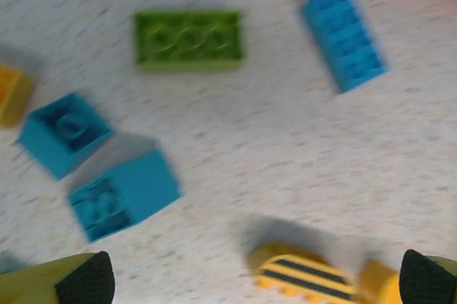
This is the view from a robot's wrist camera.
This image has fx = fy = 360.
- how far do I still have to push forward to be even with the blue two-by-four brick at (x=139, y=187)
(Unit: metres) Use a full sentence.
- The gripper's remaining advance to be level with the blue two-by-four brick at (x=139, y=187) is 0.09 metres.
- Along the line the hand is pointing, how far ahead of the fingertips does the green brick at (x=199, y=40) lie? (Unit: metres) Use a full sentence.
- The green brick at (x=199, y=40) lies ahead of the gripper tips, along the gripper axis, by 0.15 metres.
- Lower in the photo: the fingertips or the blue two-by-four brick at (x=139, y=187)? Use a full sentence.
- In the photo, the fingertips appear lower than the blue two-by-four brick at (x=139, y=187).
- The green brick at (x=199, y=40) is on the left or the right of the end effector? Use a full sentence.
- Compared with the jaws, the green brick at (x=199, y=40) is off to the left.
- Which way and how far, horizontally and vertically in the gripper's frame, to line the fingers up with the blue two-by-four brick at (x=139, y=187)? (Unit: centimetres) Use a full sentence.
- The alignment correction needed for the blue two-by-four brick at (x=139, y=187) in the tool frame is 6 centimetres to the left and 4 centimetres down.
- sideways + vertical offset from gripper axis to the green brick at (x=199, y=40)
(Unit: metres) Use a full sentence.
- The sideways and vertical offset from the gripper's axis to the green brick at (x=199, y=40) is 0.04 metres to the left and 0.03 metres up.
